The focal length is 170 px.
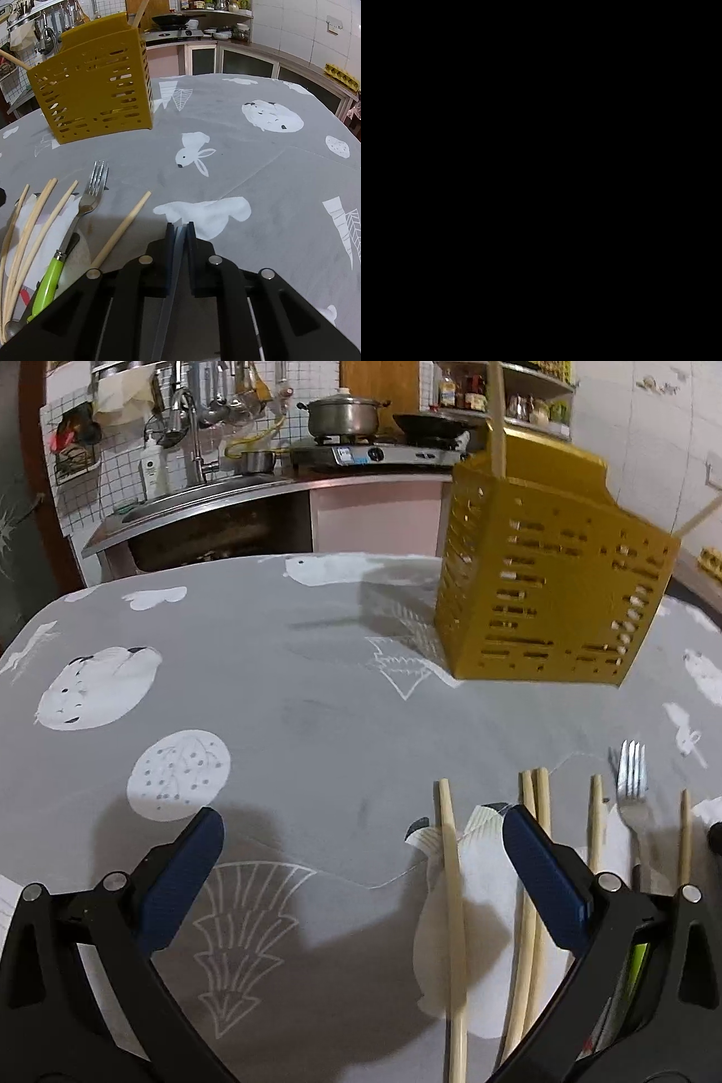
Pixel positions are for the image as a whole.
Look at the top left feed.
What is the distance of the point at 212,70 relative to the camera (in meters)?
1.221

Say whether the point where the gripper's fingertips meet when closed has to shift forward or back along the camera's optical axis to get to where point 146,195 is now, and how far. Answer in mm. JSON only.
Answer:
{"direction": "forward", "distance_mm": 19}

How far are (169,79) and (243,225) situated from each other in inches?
12.49

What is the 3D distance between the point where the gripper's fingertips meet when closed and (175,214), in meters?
0.014

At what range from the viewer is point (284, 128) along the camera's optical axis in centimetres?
20.8

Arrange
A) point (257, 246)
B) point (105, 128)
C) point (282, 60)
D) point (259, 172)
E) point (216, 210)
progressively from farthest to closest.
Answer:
point (282, 60)
point (105, 128)
point (259, 172)
point (216, 210)
point (257, 246)

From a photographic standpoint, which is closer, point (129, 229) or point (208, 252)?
point (208, 252)

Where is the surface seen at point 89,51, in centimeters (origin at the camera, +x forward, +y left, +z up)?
(12.4, 9.6, 13.9)

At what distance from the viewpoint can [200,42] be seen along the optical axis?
965mm

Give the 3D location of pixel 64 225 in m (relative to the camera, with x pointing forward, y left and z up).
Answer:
(0.131, 0.110, -0.042)

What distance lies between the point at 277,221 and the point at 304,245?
0.034 m

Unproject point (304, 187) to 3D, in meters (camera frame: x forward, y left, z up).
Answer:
(0.145, -0.131, -0.007)

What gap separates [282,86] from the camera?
1.035 feet

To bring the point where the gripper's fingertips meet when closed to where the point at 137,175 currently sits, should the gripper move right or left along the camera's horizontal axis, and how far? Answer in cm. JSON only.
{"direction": "left", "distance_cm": 4.3}

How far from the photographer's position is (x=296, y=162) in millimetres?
167

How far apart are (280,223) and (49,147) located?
0.314m

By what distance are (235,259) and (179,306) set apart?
5.3 centimetres

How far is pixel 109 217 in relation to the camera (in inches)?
5.38

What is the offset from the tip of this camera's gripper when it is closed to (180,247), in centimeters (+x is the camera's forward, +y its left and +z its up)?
(-1.2, 0.0, -1.0)

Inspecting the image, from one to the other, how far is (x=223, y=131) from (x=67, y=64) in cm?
20.7

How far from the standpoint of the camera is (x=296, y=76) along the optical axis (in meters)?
0.743

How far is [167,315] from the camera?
89mm

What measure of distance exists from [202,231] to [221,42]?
145.2 centimetres

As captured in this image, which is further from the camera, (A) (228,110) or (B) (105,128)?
(A) (228,110)

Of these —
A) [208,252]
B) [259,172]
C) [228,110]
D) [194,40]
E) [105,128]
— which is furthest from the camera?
[194,40]

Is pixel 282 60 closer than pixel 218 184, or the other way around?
pixel 218 184

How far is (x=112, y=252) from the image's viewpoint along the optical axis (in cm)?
11.8
